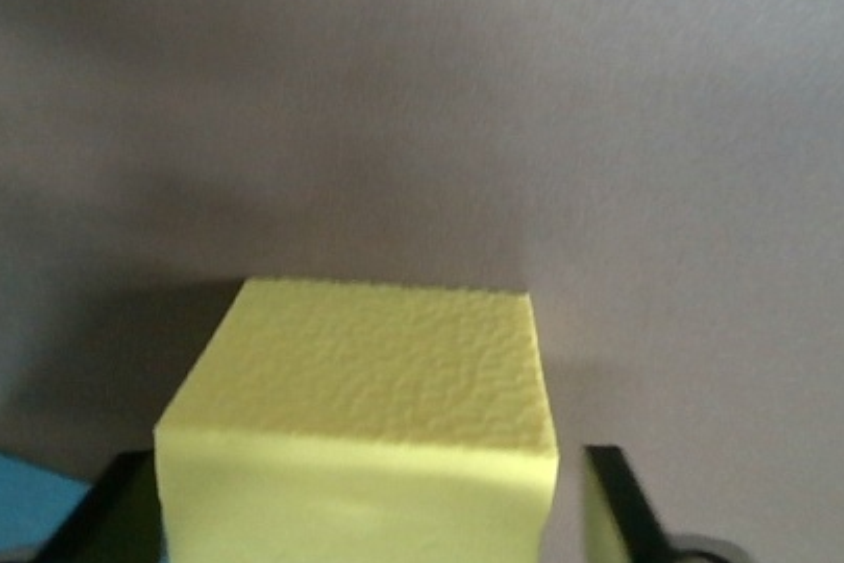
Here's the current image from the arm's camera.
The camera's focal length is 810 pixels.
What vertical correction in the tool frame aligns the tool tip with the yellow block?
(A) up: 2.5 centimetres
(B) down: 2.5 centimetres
A
